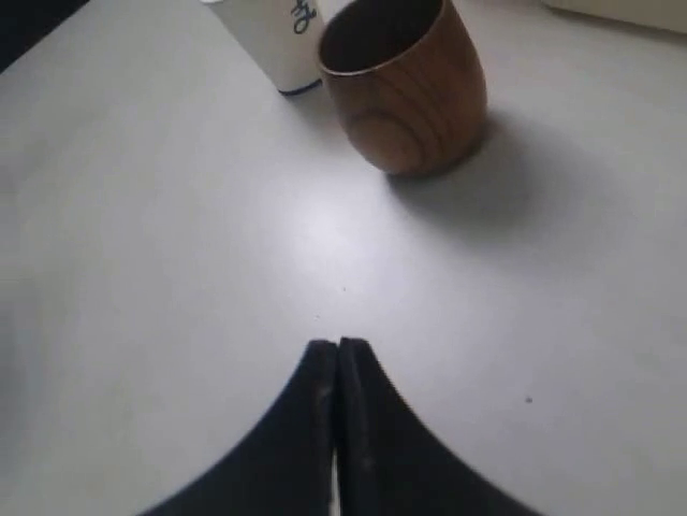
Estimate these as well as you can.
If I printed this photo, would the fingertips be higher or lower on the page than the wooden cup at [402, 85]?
lower
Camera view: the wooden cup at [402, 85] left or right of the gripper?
right
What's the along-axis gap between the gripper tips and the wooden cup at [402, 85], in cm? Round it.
13 centimetres
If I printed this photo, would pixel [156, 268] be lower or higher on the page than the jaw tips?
higher
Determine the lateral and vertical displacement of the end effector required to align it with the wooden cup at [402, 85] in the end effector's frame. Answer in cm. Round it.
right by 3 centimetres; up by 5 centimetres
